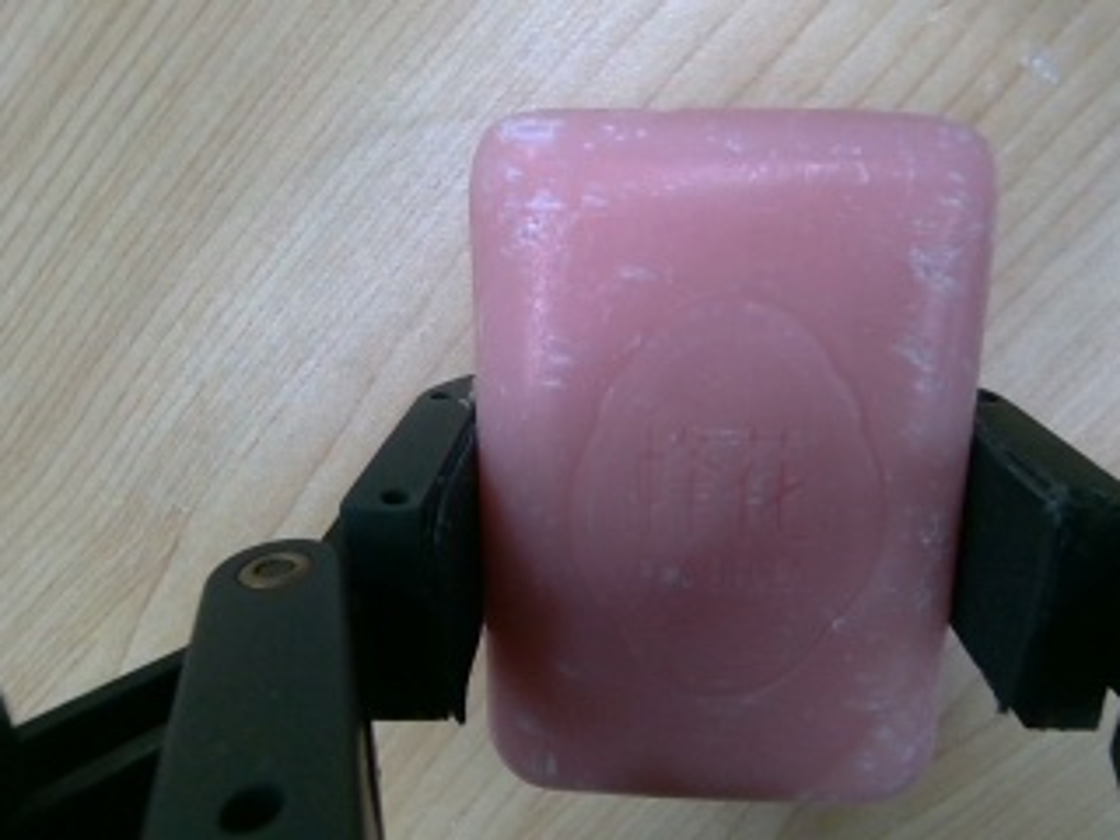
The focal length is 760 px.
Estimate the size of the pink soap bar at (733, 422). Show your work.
Real span ~ 7.0 cm
Opposite edges: (733, 113), (733, 796)
Apparent span = 796 - 113 = 683 px
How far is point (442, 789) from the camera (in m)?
0.15
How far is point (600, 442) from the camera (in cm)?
7.4
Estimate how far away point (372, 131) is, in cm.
12.2
